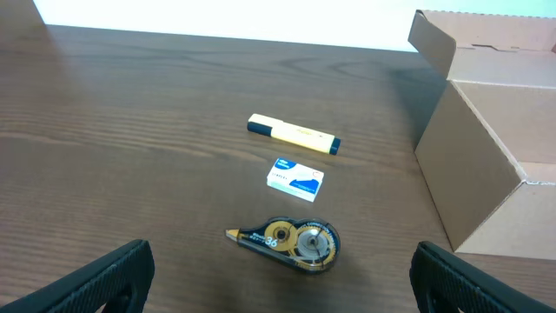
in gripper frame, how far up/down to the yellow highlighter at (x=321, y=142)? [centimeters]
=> Down: 6.0 cm.
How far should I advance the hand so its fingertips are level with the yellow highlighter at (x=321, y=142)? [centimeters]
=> 23.9 cm.
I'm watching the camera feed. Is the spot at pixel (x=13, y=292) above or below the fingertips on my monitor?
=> Below.
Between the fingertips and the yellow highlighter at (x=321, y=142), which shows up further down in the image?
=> The fingertips.
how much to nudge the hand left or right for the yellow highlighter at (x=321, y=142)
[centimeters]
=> Right: 5.0 cm.
